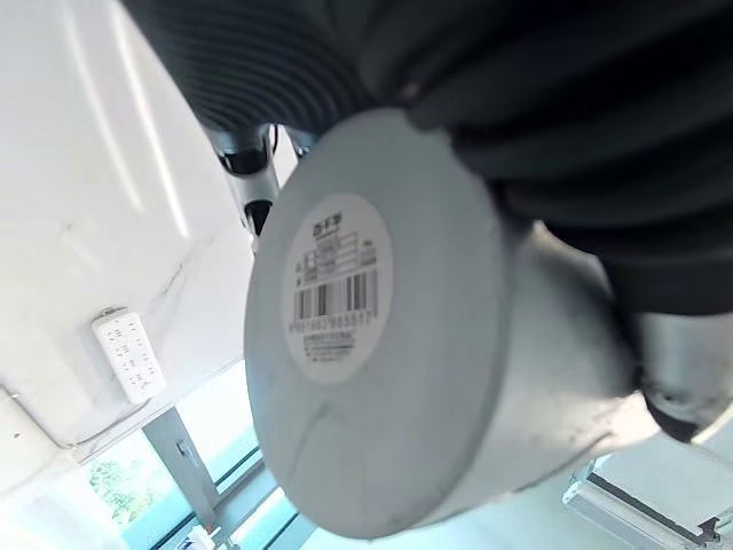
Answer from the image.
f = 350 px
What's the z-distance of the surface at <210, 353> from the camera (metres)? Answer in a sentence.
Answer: The surface at <210, 353> sits 0.821 m from the camera.
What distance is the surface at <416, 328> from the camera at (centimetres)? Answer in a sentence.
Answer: The surface at <416, 328> lies at roughly 6.6 cm from the camera.
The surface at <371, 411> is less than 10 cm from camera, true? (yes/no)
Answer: yes
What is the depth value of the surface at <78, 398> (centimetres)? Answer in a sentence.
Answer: From the lens, the surface at <78, 398> is about 62.0 cm away.
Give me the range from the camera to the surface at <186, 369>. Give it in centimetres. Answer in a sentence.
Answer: In camera coordinates, the surface at <186, 369> has a depth of 78.6 cm.
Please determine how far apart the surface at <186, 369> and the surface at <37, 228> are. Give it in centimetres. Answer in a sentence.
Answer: As the crow flies, the surface at <186, 369> to the surface at <37, 228> is 40.0 cm.
